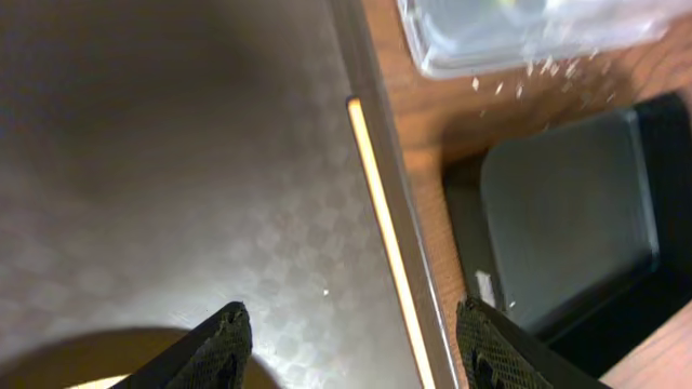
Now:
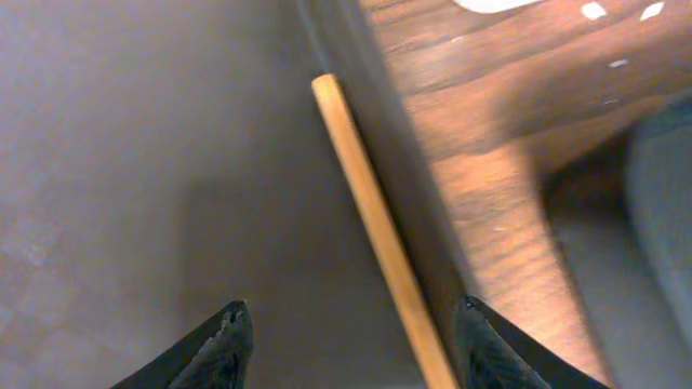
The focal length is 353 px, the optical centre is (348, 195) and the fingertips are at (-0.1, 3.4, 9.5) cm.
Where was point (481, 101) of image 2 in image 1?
[423, 123]
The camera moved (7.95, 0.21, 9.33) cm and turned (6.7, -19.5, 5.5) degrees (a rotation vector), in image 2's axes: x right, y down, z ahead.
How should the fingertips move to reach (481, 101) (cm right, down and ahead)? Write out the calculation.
Match in image 1: (423, 123)
Lens distortion: small
Corrected for the turn = (423, 123) rotated by (-6.7, 19.5, -5.5) degrees = (554, 145)
Shift in x = 554 - 481 = 73 px
Pixels from centre = 554 - 348 = 206 px
Depth = (focal length × move right - pixels from centre × move ahead) / shift = (353 × 7.95 - 206 × 9.33) / 73 = (2806.35 - 1921.98) / 73 = 884.37 / 73 = 12.1 cm
Right of the camera = (x - centre x) × depth / focal length = (481 - 348) × 12.1 / 353 = 4.6 cm
Down from the camera = (y - centre y) × depth / focal length = (101 - 195) × 12.1 / 353 = -3.2 cm
Offset = (right, down, depth) - fingertips = (4.6, -3.2, 12.1) - (-0.1, 3.4, 9.5) = (4.7, -6.6, 2.6) cm
Would closing now pinch that exact spot? no
